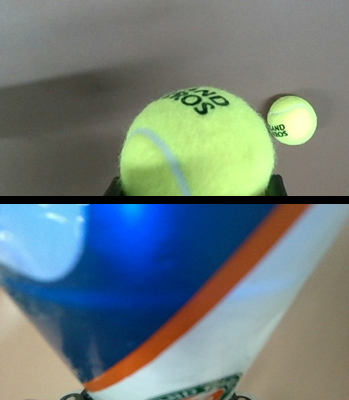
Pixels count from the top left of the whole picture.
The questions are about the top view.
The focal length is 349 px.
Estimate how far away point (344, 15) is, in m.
0.480
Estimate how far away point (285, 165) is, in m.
0.537
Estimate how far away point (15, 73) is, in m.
0.493
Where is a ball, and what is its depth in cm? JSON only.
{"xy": [197, 178], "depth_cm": 12.6}
